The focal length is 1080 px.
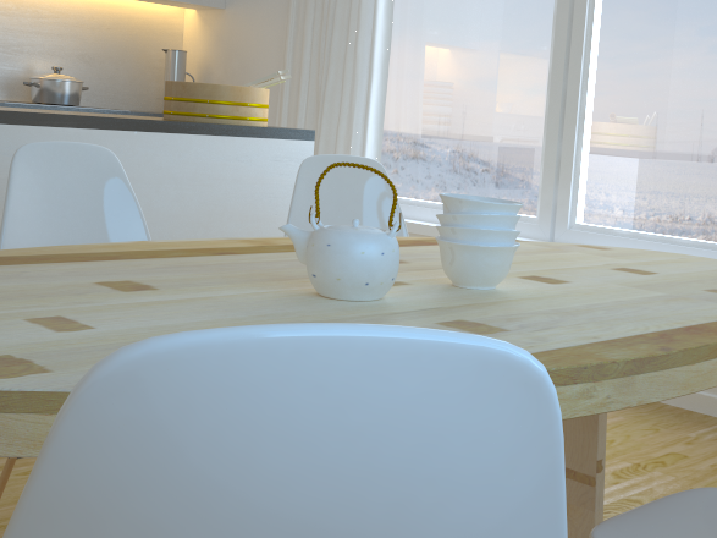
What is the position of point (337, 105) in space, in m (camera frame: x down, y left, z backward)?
(-0.80, 0.10, -5.27)

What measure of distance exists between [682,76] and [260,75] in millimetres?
2511

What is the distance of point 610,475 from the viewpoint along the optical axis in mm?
3232

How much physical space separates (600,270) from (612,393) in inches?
36.2

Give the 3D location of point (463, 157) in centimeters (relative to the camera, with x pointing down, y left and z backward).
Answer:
(-52, -48, -495)

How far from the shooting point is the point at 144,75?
20.4 ft

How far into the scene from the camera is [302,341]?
0.56m

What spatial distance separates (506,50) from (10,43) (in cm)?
261

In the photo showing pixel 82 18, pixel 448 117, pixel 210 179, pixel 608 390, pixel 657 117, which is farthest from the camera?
pixel 82 18

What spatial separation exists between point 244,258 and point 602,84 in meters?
2.71

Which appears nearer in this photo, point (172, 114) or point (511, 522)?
point (511, 522)

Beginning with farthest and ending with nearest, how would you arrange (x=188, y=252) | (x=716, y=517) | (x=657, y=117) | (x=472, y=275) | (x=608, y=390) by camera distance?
(x=657, y=117) > (x=188, y=252) > (x=472, y=275) > (x=716, y=517) > (x=608, y=390)

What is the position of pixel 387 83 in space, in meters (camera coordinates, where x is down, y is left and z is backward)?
(-0.91, -0.14, -5.29)

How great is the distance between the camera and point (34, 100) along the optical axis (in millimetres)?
5619

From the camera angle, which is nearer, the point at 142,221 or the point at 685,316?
the point at 685,316

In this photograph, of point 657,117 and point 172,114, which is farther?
point 657,117

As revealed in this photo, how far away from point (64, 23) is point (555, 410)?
18.6 feet

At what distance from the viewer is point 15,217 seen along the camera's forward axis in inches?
96.9

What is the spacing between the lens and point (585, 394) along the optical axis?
134cm

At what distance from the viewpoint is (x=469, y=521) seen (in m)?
0.63

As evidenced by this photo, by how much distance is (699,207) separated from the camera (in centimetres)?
409

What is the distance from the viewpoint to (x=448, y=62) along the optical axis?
16.4 ft

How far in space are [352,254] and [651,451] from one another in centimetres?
217
